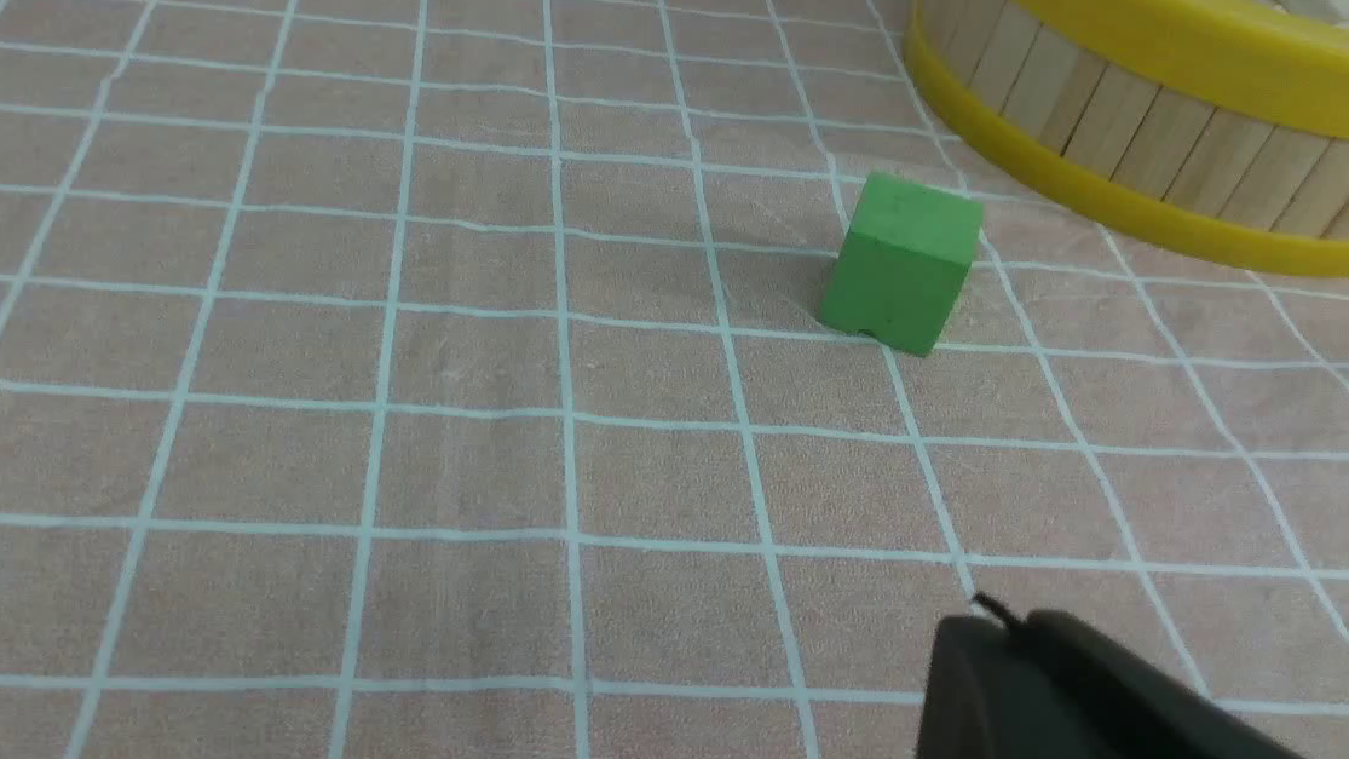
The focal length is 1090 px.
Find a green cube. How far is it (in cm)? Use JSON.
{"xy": [910, 245], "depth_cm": 30.5}
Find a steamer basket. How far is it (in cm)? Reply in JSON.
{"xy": [1136, 87], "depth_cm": 35.9}
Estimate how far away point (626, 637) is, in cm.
24.4
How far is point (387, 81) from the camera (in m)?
0.39
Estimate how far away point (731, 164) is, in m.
0.38
